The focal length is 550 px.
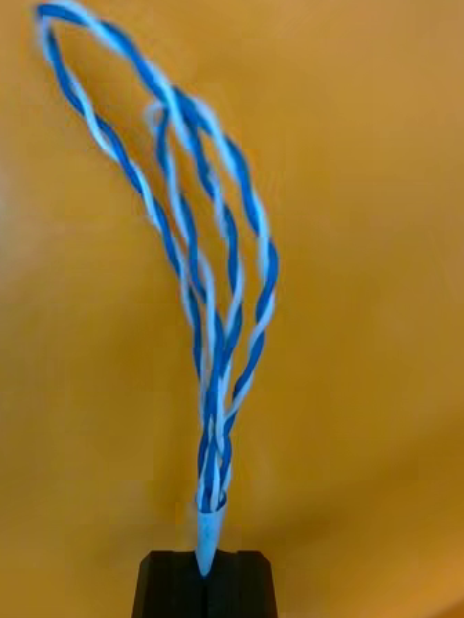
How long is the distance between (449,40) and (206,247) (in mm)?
46

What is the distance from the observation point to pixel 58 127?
7.8cm

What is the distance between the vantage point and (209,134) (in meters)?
0.08

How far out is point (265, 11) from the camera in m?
0.07

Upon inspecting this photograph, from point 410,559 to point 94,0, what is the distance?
0.412 feet

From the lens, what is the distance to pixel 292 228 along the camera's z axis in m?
0.09

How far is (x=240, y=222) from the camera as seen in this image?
8.7cm

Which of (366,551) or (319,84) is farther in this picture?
(366,551)

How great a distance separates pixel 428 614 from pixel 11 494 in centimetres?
10.2

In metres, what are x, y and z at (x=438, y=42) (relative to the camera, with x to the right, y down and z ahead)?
(0.029, -0.038, 0.077)

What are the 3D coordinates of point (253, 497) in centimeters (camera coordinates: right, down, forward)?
(0.4, 3.9, 11.3)

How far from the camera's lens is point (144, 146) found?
80 mm

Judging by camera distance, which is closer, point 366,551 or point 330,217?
point 330,217

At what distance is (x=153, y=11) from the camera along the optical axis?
2.87 inches

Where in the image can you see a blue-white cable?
[214,277]

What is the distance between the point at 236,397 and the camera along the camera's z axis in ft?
0.33

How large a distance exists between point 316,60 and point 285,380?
0.176ft
